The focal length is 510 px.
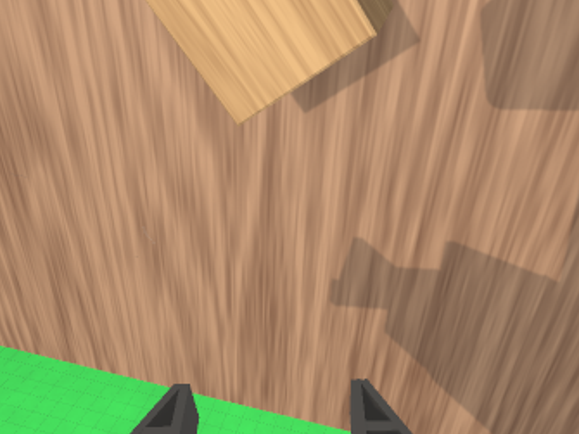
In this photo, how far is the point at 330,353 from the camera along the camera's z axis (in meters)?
0.27

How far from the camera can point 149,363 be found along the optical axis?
0.31 meters

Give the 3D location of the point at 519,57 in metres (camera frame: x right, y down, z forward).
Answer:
(0.079, -0.055, 0.174)

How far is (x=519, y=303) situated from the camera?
22.3cm

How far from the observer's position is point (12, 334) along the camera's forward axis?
0.33 metres

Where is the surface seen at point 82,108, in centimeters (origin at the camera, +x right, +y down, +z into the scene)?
(-9.2, -4.8, 23.1)

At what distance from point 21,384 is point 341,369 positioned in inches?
21.18

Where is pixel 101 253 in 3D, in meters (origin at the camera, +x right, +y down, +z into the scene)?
(-0.100, 0.020, 0.275)

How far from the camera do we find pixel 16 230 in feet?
0.93

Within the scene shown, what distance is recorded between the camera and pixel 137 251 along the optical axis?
0.878 feet

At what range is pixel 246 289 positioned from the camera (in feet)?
0.86

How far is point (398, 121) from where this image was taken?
0.644 ft

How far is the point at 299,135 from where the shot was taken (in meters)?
0.21
